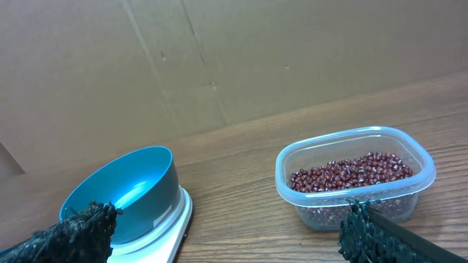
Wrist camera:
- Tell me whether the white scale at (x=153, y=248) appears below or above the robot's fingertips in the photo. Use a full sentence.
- In the photo, the white scale at (x=153, y=248) is below the robot's fingertips.
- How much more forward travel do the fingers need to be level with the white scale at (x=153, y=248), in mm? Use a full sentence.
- Measured along the approach axis, the fingertips are short of the white scale at (x=153, y=248) by 148 millimetres.
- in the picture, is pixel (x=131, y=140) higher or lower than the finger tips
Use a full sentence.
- Pixel (x=131, y=140) is higher in the picture.
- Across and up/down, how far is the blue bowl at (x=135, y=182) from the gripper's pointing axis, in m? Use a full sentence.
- To center the blue bowl at (x=135, y=182) on the tool axis, the gripper moves 0.173 metres to the left and 0.187 metres down.
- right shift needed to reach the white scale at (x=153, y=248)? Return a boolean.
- False
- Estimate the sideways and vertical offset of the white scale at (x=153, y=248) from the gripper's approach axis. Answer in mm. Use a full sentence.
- The sideways and vertical offset from the gripper's axis to the white scale at (x=153, y=248) is 105 millimetres to the left and 201 millimetres down.
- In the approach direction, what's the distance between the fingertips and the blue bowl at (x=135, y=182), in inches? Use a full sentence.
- Along where the gripper points, the separation between its tips and the blue bowl at (x=135, y=182) is 10.7 inches.
